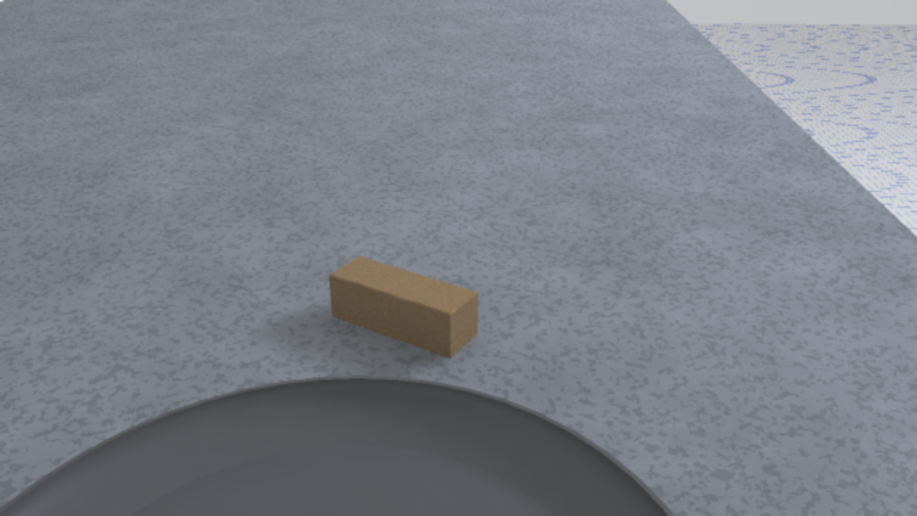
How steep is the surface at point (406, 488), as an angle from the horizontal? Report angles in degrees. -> 0
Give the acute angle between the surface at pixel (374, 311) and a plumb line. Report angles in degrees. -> 0
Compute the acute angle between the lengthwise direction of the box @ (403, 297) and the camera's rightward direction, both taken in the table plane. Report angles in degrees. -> 32
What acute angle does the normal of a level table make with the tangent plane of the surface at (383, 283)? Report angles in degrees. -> 89
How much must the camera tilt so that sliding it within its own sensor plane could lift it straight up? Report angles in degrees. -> 27
